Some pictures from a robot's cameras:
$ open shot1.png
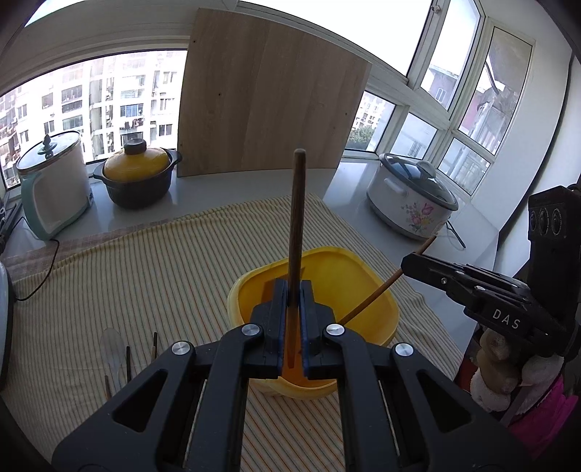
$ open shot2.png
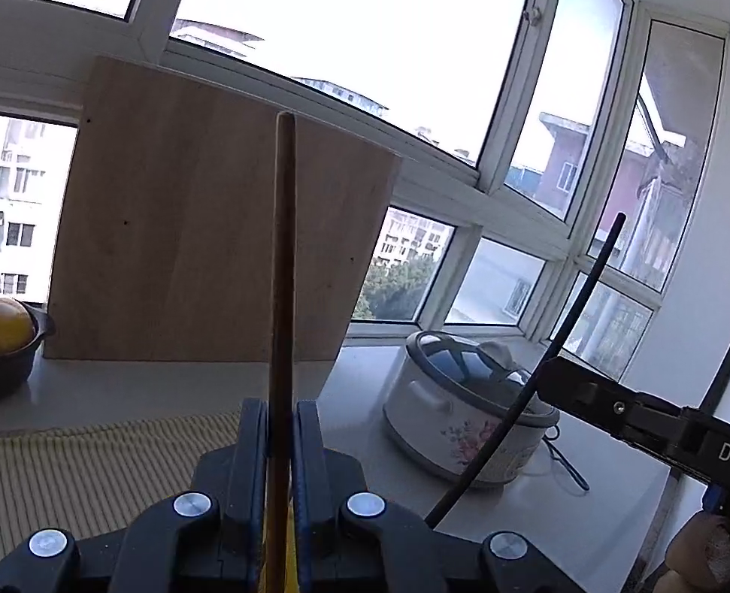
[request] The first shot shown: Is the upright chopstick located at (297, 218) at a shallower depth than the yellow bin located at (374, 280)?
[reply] Yes.
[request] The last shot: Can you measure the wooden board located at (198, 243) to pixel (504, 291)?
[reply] About 126.6 centimeters.
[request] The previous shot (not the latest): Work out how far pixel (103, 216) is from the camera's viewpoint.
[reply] About 33.0 centimeters.
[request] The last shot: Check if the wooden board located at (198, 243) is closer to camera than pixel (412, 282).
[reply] Yes.
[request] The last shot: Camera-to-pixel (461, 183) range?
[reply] About 104.6 centimeters.
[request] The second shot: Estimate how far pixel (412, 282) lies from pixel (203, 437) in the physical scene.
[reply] About 77.9 centimeters.
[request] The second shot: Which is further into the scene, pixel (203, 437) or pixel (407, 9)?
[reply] Pixel (407, 9).
